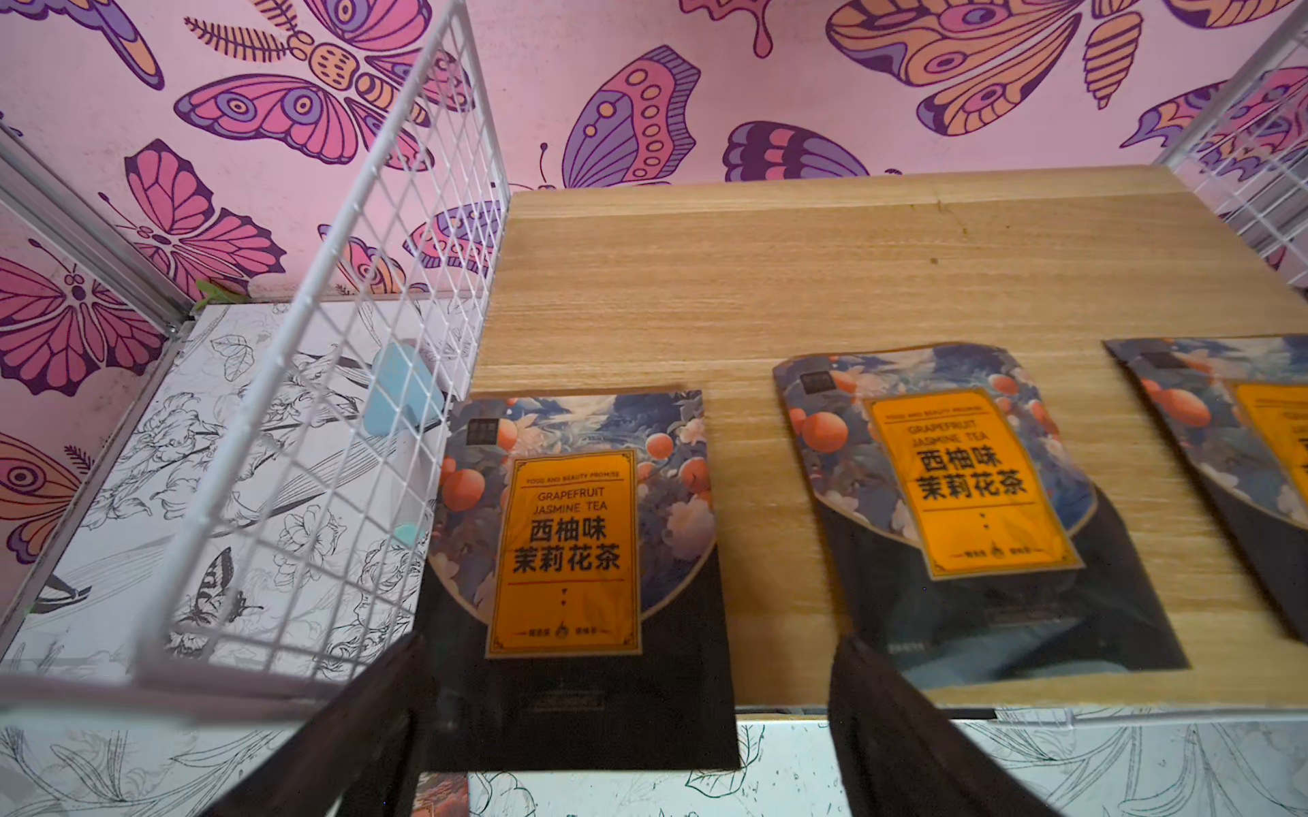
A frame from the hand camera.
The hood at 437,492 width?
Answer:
I can't find the hood in this picture.
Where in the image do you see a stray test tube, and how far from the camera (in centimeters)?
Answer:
No stray test tube in view, so I can't say.
